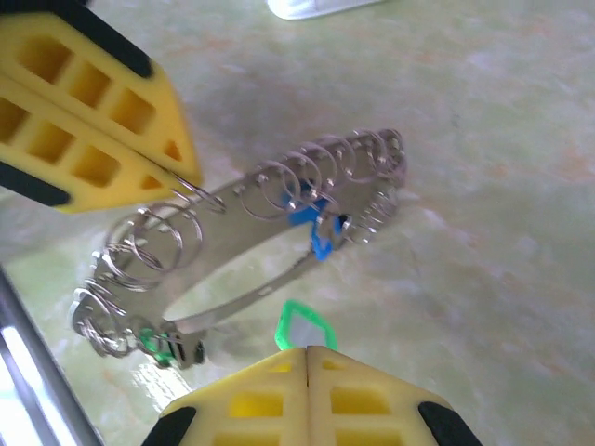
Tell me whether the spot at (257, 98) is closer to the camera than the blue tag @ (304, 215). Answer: No
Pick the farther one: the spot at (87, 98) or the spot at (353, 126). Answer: The spot at (353, 126)
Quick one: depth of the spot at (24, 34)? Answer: 3.5 inches
